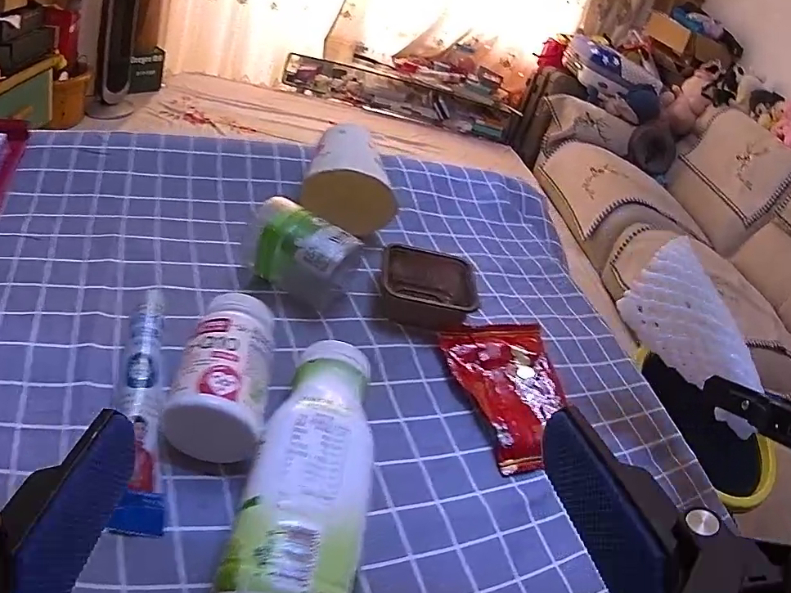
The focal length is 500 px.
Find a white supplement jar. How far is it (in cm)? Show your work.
Position in the image: (223, 374)
Opposite edges: (179, 366), (268, 390)
Apparent size = sqrt((268 - 179)^2 + (390 - 366)^2) = 92 px
True size ≈ 4.3 cm
Distance from the camera = focal length * true size / apparent size = 500 * 4.3 / 92 = 23.4 cm
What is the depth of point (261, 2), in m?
2.469
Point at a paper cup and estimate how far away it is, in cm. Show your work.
Position in the image: (350, 181)
Opposite edges: (312, 156), (398, 202)
Apparent size = sqrt((398 - 312)^2 + (202 - 156)^2) = 98 px
True size ≈ 7.8 cm
Distance from the camera = focal length * true size / apparent size = 500 * 7.8 / 98 = 39.8 cm
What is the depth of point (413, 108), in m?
2.492
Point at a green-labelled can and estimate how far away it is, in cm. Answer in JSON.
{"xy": [305, 251], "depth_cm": 31.8}
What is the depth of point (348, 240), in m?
0.330
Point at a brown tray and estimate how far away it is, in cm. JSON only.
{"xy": [428, 284], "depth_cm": 35.6}
